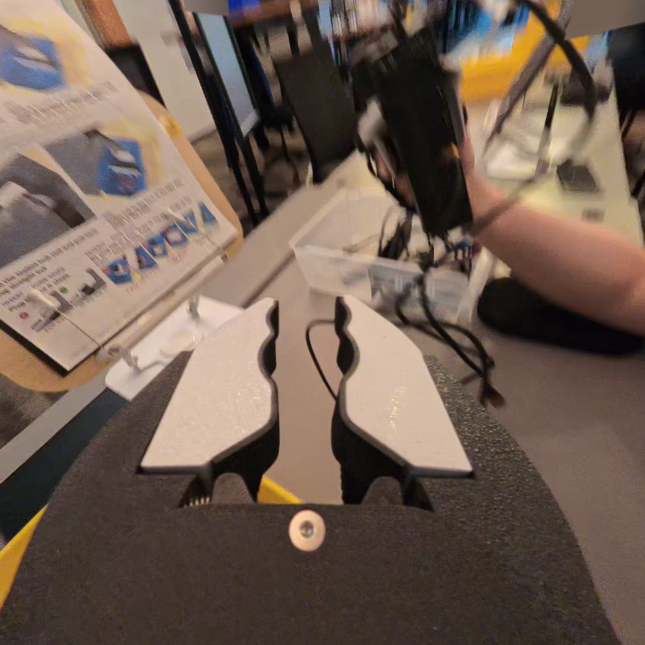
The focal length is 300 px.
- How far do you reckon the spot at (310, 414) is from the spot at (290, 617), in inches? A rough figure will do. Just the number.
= 14
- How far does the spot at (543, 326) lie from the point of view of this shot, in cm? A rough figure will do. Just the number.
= 41
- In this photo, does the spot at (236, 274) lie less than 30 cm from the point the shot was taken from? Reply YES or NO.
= NO
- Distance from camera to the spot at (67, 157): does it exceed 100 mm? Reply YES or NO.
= YES
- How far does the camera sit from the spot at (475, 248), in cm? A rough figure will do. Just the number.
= 53
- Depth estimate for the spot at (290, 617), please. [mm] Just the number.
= 41
